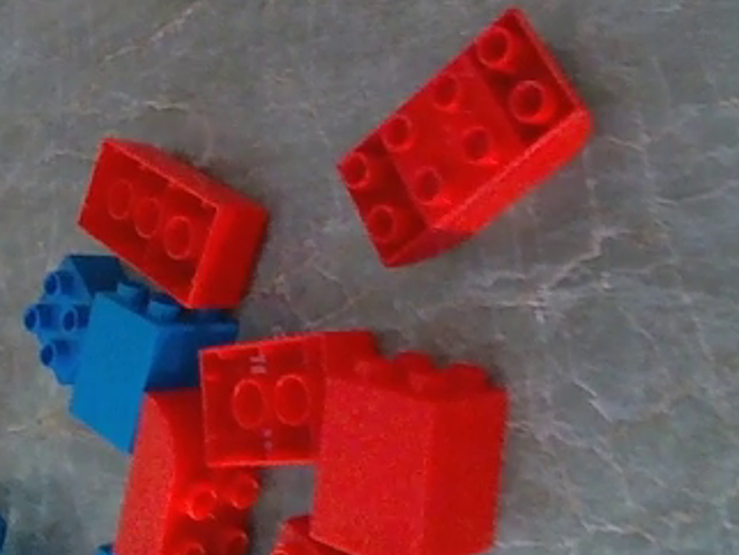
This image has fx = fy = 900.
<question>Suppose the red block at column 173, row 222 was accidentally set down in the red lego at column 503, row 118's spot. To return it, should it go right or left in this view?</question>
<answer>left</answer>
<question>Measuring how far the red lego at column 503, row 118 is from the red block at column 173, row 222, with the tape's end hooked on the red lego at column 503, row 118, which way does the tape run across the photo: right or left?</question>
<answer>left</answer>
